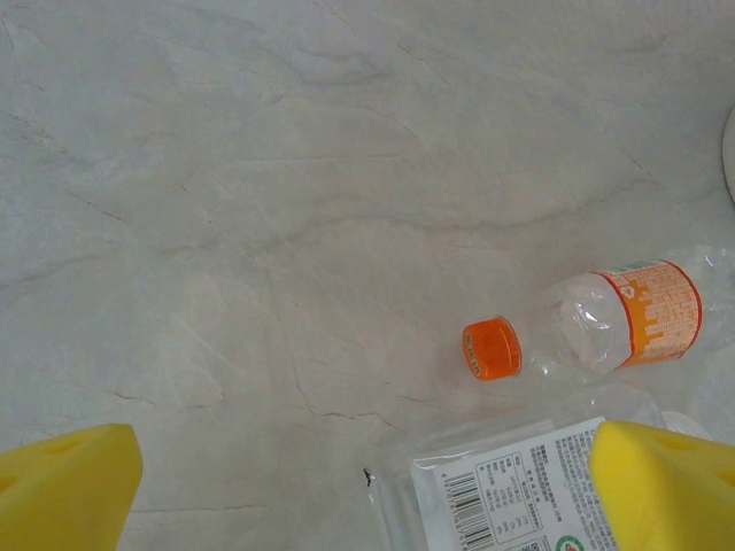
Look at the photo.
In this picture, how far from the camera is the white label @ (505, 488) in mm? 192 millimetres.
In this picture, how far from the camera is the spot at pixel (293, 235) in mm? 272 millimetres.
In this picture, how far from the camera is the spot at pixel (239, 489) in mm? 223 millimetres.
In this picture, how far from the camera is the spot at pixel (716, 514) in mm? 62 millimetres.
In this picture, how far from the camera is the spot at pixel (476, 220) in mm? 292 millimetres.
In this picture, how far from the camera is the spot at pixel (579, 124) in mm? 330 millimetres.
So how far away from us is the spot at pixel (351, 315) in this picture in mm? 261 millimetres.
i need the depth for the spot at pixel (213, 427)
In mm, please. 231 millimetres.
